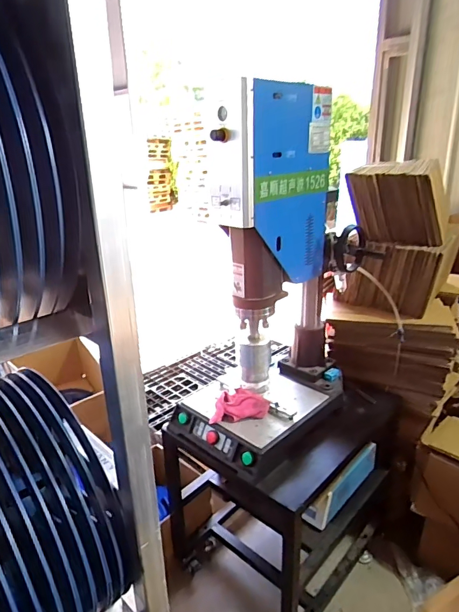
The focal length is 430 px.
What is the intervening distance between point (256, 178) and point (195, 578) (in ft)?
4.641

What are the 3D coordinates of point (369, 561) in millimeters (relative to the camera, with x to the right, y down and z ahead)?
(521, 947, 1595)

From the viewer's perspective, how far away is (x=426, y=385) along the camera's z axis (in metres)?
1.435

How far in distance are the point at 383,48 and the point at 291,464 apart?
91.38 inches

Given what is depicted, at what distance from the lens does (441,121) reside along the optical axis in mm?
2041

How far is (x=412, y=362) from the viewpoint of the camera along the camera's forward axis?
1.436 metres

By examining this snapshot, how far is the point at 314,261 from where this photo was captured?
131.0 centimetres

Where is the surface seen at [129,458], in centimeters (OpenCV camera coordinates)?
(-10.0, 15.2, 42.9)

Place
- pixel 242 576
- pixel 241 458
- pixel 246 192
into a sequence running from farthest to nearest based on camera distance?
1. pixel 242 576
2. pixel 241 458
3. pixel 246 192

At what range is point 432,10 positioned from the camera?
1.979m

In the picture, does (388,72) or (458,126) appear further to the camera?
(388,72)

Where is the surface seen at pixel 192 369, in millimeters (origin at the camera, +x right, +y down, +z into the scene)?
(-226, 392, 2636)

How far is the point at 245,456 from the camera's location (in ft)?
3.947

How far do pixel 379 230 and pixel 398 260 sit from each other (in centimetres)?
11.9

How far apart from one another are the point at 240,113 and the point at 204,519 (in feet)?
4.780

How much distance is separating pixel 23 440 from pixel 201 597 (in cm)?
122.4

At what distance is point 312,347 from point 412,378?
345mm

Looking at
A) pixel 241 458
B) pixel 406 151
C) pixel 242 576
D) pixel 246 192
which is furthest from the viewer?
pixel 406 151

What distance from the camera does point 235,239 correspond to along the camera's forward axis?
46.06 inches

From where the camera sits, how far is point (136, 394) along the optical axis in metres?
0.419

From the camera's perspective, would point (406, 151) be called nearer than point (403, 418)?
No

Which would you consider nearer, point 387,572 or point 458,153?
point 387,572

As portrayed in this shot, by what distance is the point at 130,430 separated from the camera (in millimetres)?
422
